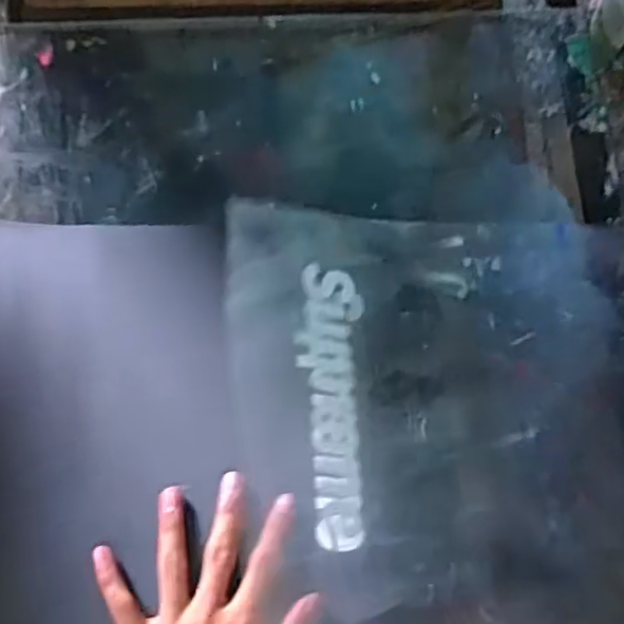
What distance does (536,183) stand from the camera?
55.9 centimetres

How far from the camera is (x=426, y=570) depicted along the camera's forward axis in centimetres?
44.8

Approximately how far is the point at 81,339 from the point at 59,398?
4.5cm

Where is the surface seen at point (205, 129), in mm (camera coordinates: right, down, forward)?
(-84, -142, 553)

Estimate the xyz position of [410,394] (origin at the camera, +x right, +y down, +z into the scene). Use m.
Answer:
(0.069, 0.060, 0.487)

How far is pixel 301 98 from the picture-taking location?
56.6cm

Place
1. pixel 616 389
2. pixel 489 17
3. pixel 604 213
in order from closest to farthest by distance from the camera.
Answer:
pixel 616 389 → pixel 604 213 → pixel 489 17

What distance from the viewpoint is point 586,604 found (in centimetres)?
44.9

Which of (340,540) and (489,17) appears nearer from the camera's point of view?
(340,540)

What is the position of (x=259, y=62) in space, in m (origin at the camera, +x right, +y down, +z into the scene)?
(-0.043, -0.200, 0.574)

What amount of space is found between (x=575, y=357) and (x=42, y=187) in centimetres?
42.2

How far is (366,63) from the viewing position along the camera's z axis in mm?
584

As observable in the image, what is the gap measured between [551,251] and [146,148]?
324mm

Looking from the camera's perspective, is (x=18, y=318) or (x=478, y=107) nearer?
(x=18, y=318)

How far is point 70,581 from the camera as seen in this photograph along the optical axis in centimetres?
44.1

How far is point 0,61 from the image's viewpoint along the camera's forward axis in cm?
56.8

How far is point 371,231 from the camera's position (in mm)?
521

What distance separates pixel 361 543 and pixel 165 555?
0.423 feet

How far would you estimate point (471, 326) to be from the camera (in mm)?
513

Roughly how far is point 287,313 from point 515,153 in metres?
0.241

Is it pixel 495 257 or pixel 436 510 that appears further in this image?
pixel 495 257

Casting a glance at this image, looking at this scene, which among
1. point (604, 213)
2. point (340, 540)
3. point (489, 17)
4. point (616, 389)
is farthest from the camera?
point (489, 17)

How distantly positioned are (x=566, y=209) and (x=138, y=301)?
33.7 cm
